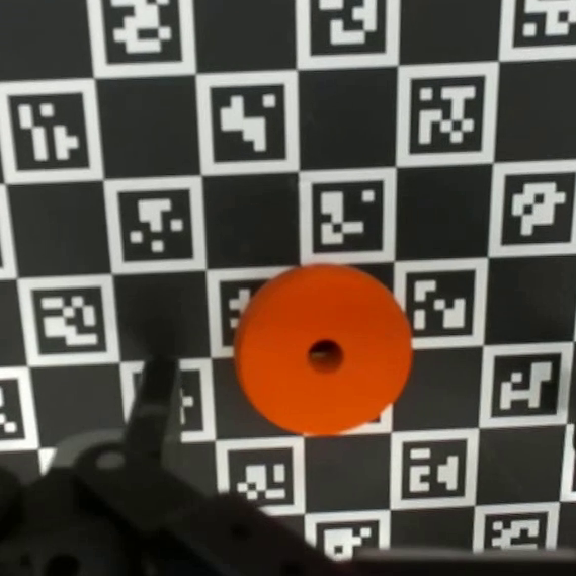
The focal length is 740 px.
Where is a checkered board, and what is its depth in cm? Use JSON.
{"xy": [20, 125], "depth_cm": 14.7}
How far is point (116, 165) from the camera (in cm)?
14.9
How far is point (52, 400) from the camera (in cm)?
16.3
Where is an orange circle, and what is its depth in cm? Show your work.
Position in the image: (322, 337)
Edge pixels: (235, 350), (411, 350)
Size in the image = 411 - 235 = 176 px
Real size ≈ 3.6 cm
Distance = focal length · real size / size in the image = 740 · 3.6 / 176 = 15.1 cm
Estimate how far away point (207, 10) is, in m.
0.14
